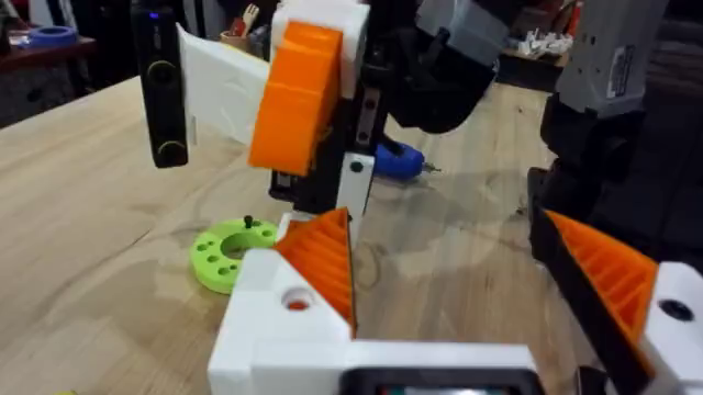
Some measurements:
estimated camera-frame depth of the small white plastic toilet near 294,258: can't see any small white plastic toilet
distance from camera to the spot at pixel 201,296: 34 cm
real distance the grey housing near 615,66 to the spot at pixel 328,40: 30 cm
